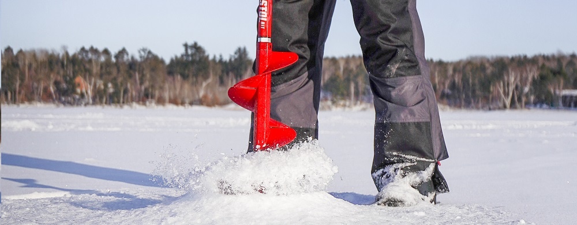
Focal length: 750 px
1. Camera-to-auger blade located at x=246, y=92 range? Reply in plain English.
I'd estimate 225 cm.
